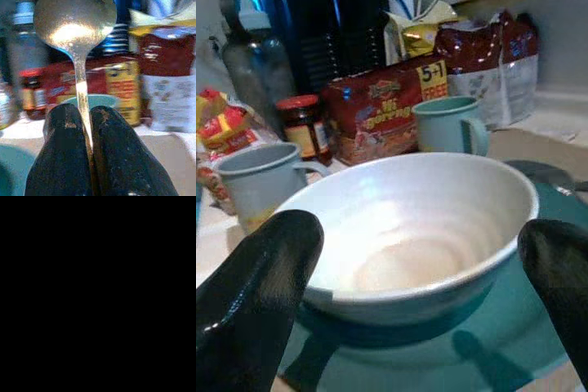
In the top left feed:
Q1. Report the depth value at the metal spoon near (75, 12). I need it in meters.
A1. approximately 0.124 meters

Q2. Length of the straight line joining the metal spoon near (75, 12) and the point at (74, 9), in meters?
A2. approximately 0.002 meters

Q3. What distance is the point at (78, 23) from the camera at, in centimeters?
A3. approximately 12.2 centimeters

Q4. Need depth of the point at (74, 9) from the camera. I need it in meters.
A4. approximately 0.124 meters

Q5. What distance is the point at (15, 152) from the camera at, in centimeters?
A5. approximately 30.9 centimeters

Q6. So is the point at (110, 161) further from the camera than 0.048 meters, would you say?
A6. yep

